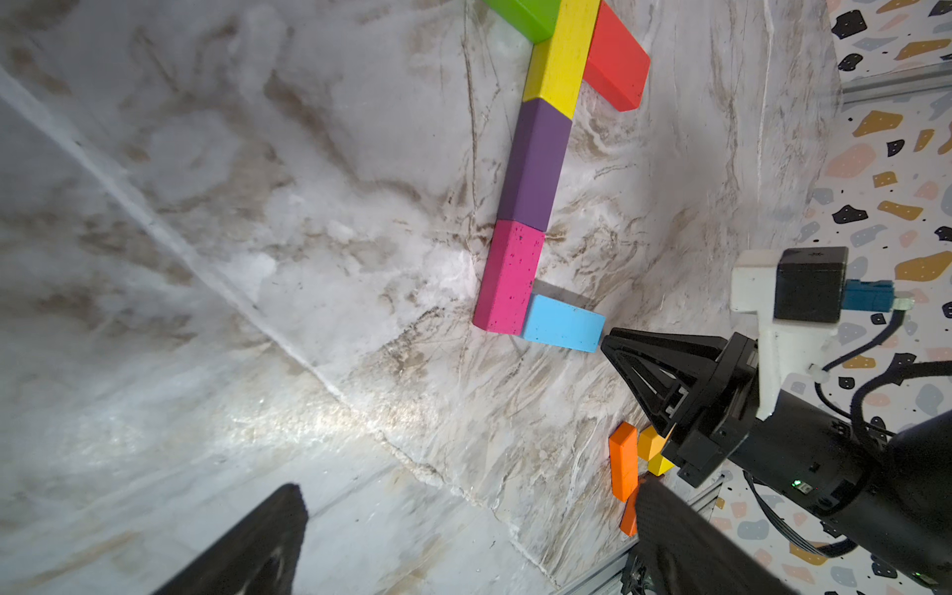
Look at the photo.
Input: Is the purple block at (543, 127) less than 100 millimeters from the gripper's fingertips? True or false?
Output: false
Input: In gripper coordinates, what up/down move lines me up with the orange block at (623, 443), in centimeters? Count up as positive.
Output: -17.6
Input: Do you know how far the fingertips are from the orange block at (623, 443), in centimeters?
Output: 29.4
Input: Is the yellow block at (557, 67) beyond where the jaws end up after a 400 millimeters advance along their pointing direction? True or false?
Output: false
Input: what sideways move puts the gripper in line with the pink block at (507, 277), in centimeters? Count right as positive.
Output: 2.2
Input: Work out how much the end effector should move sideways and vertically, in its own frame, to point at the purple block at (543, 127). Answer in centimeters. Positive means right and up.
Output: [4.0, 8.8]
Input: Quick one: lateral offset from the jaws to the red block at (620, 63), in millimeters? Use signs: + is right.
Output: 92
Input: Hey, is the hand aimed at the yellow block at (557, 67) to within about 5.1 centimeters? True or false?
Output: false
